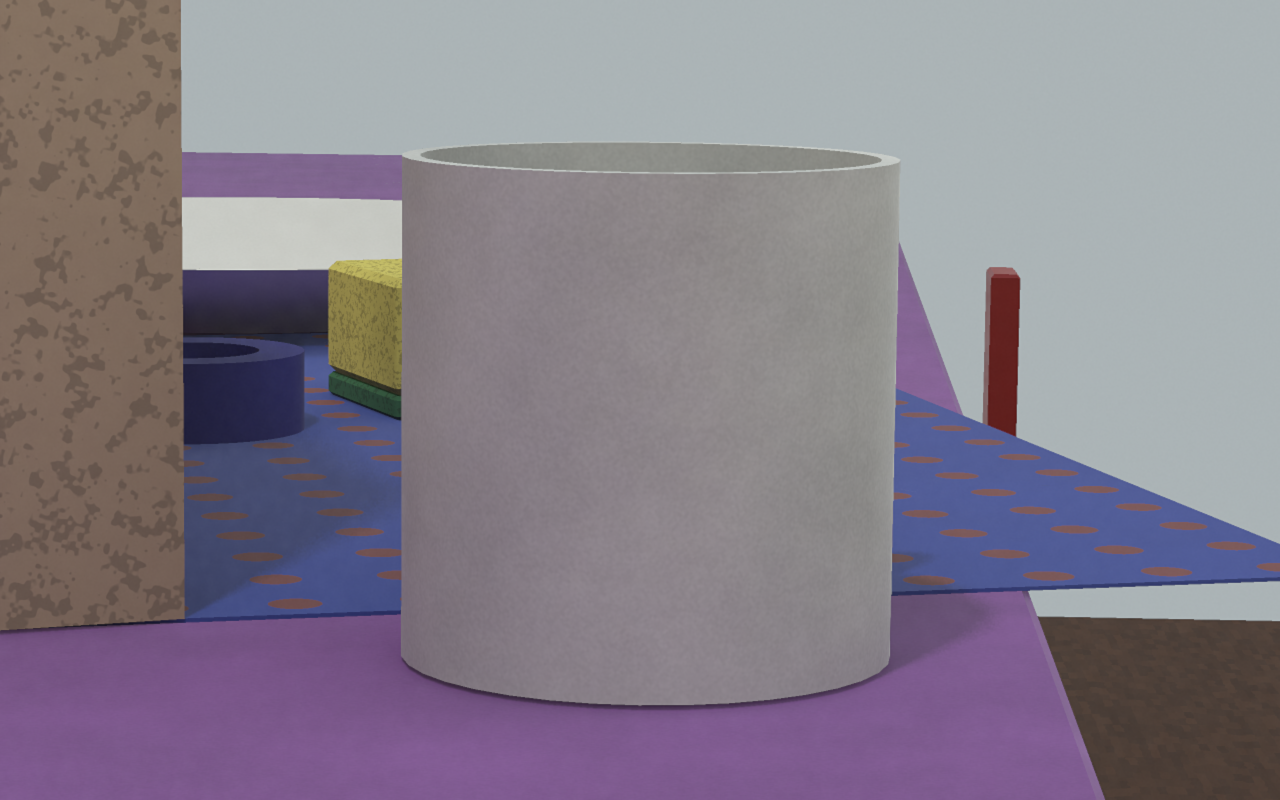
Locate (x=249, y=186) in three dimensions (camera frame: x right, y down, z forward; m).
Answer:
(-0.185, -0.101, 1.639)

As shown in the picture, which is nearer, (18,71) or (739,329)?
(739,329)

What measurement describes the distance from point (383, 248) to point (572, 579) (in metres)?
0.672

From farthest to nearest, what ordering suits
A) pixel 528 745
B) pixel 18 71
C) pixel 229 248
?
1. pixel 229 248
2. pixel 18 71
3. pixel 528 745

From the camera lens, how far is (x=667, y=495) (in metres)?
0.537

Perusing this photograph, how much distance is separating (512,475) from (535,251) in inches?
1.41

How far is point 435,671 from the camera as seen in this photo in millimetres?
559

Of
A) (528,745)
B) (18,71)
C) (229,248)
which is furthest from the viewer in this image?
(229,248)

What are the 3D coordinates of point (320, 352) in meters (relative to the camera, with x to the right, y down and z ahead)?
(-0.092, -0.014, 0.990)

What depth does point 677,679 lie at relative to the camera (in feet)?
1.776

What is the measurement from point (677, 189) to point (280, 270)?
46.2 cm

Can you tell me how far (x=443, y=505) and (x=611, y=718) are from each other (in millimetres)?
46

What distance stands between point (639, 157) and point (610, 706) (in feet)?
0.367

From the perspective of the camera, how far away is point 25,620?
1.953 feet

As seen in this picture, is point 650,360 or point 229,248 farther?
point 229,248

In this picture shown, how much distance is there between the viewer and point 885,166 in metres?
0.555

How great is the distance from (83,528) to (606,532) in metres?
0.108

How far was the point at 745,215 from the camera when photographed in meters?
0.534

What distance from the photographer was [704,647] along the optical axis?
1.776 feet

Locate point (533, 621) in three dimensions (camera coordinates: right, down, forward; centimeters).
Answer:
(-1.7, 3.5, 54.4)

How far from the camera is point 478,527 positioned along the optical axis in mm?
548

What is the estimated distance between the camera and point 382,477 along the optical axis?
2.509ft

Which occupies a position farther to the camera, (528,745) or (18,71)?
(18,71)
